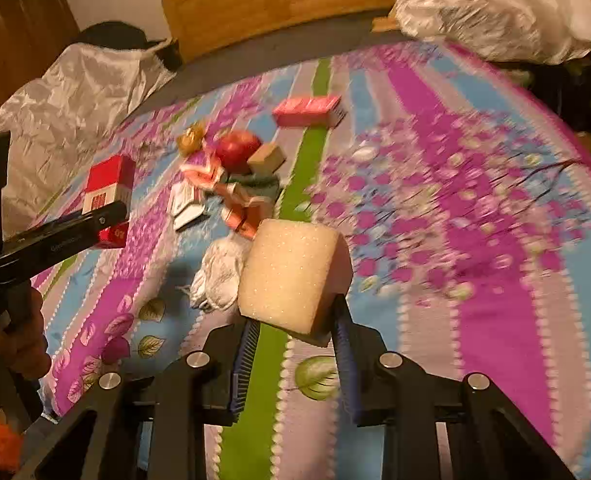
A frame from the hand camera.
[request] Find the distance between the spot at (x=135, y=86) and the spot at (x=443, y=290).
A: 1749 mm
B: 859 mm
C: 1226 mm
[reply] A
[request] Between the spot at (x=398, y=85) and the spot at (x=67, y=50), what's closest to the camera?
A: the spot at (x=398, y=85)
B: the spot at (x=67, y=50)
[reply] A
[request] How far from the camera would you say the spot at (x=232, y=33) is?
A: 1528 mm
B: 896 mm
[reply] A
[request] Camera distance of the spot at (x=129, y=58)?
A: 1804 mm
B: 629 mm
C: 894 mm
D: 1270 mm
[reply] D
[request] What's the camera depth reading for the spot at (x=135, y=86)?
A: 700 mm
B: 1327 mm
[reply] B
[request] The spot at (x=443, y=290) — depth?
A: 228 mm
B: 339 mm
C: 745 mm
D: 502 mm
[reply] A
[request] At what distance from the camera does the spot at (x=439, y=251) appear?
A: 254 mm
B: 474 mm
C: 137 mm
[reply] A
